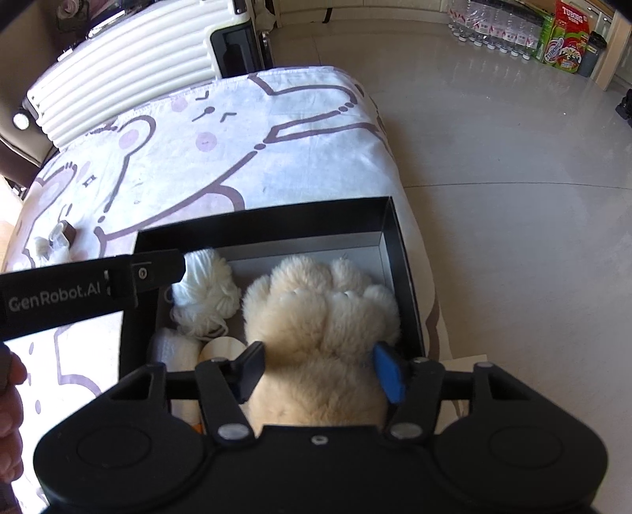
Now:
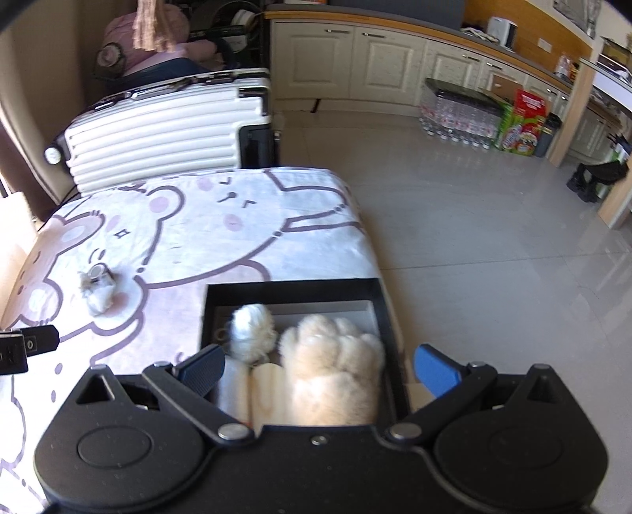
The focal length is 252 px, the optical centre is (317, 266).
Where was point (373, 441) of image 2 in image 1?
on the gripper
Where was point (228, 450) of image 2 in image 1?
on the gripper
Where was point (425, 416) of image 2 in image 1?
on the gripper
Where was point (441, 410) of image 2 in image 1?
on the gripper
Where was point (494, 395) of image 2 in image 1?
on the gripper
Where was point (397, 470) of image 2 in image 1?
on the gripper
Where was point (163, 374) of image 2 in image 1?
on the gripper
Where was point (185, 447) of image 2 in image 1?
on the gripper
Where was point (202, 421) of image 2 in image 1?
on the gripper
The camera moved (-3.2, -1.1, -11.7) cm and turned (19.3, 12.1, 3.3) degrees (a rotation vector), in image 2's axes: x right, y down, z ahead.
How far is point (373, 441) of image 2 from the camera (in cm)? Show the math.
In image 1: it moves with the camera, so can't triangulate
Estimated depth ≈ 5.2 cm
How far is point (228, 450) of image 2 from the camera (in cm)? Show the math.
In image 1: it moves with the camera, so can't triangulate
Estimated depth ≈ 4.7 cm
